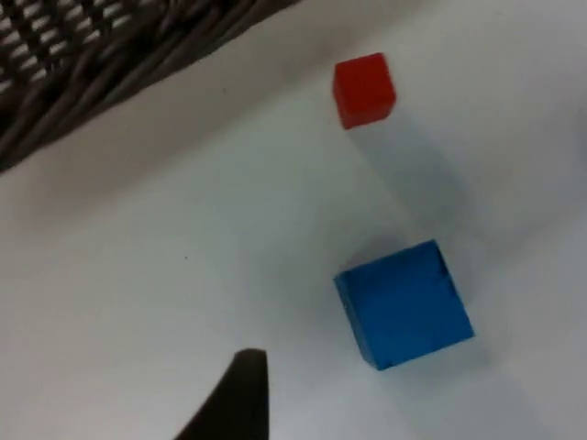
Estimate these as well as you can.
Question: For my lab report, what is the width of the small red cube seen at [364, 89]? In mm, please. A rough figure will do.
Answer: 34 millimetres

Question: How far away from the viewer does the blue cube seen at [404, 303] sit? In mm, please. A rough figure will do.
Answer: 262 millimetres

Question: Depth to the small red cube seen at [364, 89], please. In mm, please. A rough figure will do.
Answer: 301 millimetres

